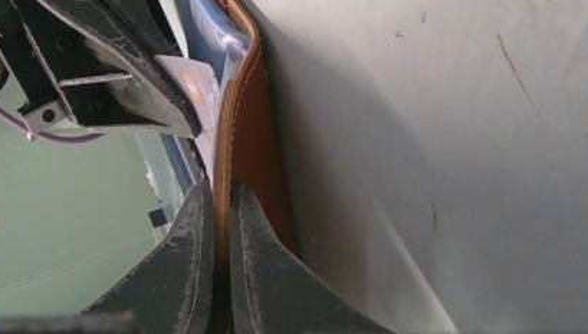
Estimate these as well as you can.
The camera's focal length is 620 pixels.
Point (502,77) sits 3 inches from the camera.
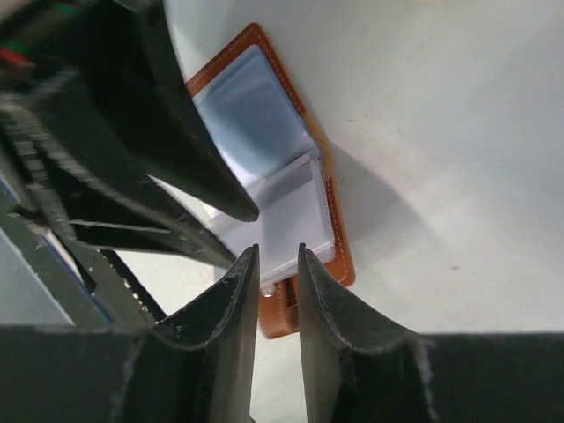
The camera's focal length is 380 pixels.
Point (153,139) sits 7 inches from the camera.
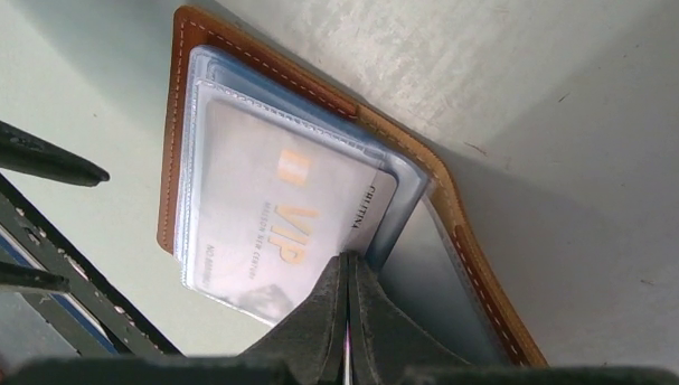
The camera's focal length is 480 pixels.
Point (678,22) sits 3 inches from the camera.
